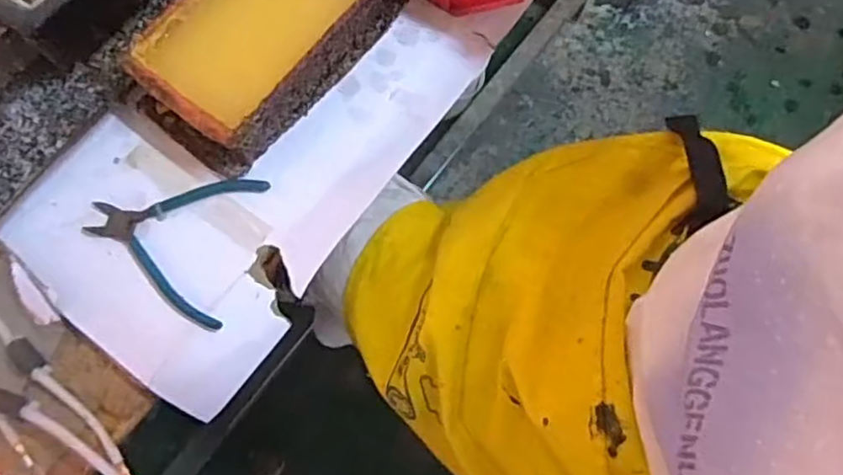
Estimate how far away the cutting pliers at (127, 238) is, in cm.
55.2
